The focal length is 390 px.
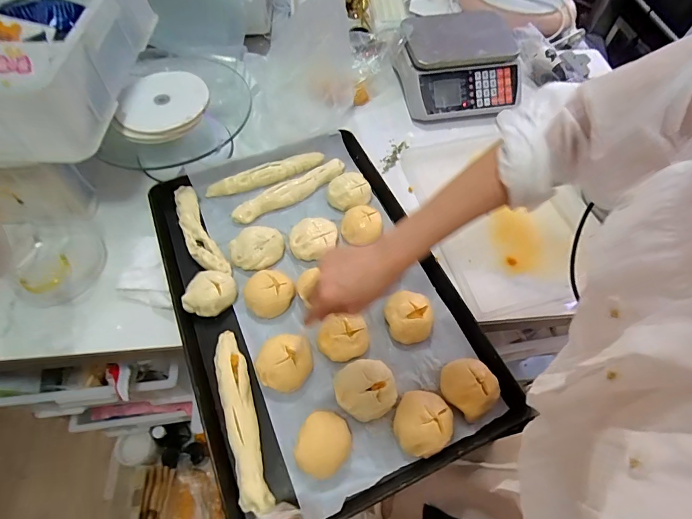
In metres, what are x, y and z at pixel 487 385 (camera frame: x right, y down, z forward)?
(0.188, 0.166, 0.510)

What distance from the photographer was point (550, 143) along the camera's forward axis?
34.8cm

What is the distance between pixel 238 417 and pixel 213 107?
62.9cm

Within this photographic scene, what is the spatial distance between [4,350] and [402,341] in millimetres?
594

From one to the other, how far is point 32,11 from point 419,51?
2.248 feet

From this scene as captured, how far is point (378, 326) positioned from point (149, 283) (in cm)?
36.8

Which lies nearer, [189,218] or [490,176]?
[490,176]

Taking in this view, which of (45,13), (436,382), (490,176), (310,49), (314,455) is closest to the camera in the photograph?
(490,176)

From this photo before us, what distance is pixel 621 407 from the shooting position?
227 mm

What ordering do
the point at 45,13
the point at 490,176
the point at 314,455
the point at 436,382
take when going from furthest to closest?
the point at 45,13, the point at 436,382, the point at 314,455, the point at 490,176

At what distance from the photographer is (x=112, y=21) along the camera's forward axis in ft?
2.036

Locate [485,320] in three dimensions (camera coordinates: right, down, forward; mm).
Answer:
(216, 95, 595)

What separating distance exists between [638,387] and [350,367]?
35.4 centimetres

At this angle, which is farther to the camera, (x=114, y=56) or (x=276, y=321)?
(x=114, y=56)

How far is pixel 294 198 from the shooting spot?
0.710 metres

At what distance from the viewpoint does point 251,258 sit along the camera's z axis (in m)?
0.624

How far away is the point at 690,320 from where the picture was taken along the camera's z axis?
7.66 inches

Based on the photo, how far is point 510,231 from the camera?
690 mm

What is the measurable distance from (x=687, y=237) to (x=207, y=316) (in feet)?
1.819

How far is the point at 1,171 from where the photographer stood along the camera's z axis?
577mm

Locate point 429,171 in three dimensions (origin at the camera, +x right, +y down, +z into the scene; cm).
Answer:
(16.1, -17.0, 74.1)

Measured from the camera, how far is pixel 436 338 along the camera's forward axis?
57.3cm

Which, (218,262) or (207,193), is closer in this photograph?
(218,262)
